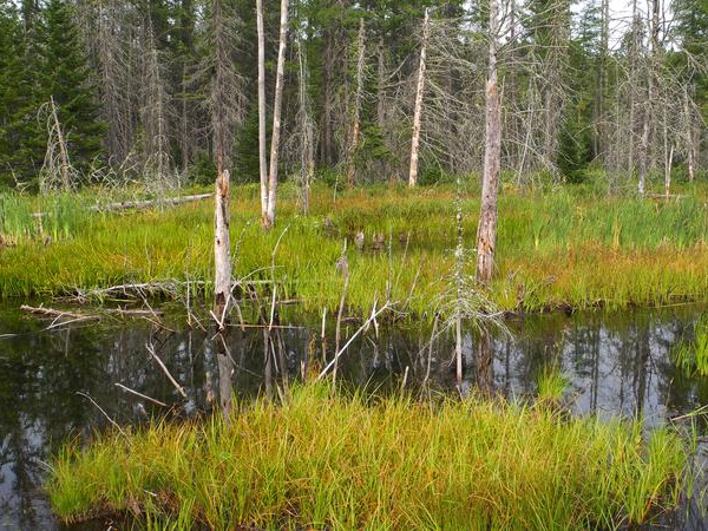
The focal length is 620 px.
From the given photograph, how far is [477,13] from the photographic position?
1080cm

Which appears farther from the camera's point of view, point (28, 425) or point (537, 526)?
point (28, 425)

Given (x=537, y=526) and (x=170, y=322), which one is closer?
(x=537, y=526)

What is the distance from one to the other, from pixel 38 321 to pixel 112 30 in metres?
30.3

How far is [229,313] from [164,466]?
15.2ft

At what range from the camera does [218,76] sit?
27255 mm

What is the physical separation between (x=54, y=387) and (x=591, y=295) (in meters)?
7.10

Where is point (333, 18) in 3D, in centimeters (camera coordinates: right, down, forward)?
(-102, -1230, 3106)

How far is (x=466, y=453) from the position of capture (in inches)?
152

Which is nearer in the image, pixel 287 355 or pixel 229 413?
pixel 229 413

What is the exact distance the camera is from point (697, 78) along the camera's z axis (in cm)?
3166

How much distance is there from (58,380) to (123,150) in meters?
30.4

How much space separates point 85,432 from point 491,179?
5.83m

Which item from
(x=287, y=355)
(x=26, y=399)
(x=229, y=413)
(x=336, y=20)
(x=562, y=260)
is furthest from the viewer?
(x=336, y=20)

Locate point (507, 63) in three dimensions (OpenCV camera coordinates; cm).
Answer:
(210, -275, 842)

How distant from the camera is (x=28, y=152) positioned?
2630 centimetres

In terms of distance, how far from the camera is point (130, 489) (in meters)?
3.92

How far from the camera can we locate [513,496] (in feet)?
11.4

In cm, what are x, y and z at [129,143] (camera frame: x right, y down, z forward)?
(-1247, -678, 3502)

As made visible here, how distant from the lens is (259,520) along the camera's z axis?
3.69 meters

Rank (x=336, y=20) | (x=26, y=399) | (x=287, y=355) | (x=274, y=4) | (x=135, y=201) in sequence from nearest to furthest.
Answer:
(x=26, y=399), (x=287, y=355), (x=135, y=201), (x=336, y=20), (x=274, y=4)

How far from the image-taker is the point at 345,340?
309 inches

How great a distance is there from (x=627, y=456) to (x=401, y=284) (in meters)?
5.21
